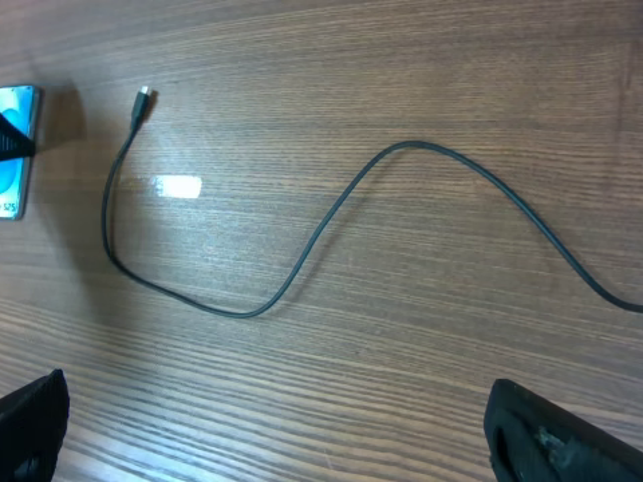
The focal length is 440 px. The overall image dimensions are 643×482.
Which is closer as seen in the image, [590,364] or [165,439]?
[590,364]

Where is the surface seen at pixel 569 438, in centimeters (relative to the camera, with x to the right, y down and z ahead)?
(3.9, 3.2, 7.3)

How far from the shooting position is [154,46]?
0.392 metres

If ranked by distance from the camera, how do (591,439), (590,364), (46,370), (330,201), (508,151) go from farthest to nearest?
(46,370) → (330,201) → (508,151) → (590,364) → (591,439)

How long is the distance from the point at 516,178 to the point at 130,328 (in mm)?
321

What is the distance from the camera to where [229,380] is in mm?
331

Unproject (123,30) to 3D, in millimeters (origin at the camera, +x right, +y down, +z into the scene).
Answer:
(-194, -208, 406)

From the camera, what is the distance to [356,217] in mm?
318

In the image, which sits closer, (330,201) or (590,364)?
(590,364)

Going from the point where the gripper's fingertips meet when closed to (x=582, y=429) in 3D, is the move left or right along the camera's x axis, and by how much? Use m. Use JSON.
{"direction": "right", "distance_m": 0.052}

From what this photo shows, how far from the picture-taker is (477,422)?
0.281m

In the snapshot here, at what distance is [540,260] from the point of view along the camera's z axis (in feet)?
0.925

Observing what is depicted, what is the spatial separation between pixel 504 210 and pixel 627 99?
0.095 meters

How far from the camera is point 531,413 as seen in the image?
0.083m

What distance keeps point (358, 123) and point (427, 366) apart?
0.177m

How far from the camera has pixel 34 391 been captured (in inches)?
3.05

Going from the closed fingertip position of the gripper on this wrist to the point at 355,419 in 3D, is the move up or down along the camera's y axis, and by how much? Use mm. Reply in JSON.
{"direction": "down", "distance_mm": 88}

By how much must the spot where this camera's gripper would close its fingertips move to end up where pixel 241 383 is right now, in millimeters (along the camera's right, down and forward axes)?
(-51, 75, 234)

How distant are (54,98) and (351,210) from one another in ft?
1.121

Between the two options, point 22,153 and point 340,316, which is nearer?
point 340,316

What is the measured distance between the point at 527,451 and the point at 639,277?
9.17 inches

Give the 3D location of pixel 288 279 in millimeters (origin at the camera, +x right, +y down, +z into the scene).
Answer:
(-25, 29, 326)

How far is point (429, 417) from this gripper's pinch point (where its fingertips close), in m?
0.225

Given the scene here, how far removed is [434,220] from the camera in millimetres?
303

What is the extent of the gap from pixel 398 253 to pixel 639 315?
13.8 cm

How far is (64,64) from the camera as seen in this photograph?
0.425 m

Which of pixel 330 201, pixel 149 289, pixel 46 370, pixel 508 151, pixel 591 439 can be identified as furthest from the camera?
pixel 46 370
